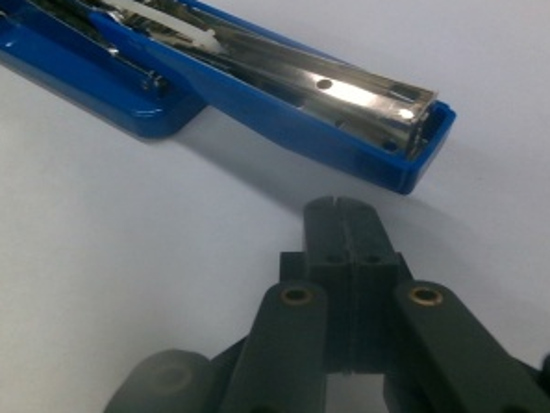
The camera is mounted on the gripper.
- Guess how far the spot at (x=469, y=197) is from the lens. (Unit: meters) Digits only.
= 0.125
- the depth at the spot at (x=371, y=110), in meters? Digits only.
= 0.093
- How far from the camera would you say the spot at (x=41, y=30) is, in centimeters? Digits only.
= 15.7
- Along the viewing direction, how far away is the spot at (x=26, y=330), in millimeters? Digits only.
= 111
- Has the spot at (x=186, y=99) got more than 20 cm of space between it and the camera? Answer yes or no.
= no
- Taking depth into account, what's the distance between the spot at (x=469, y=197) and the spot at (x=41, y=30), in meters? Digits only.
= 0.167
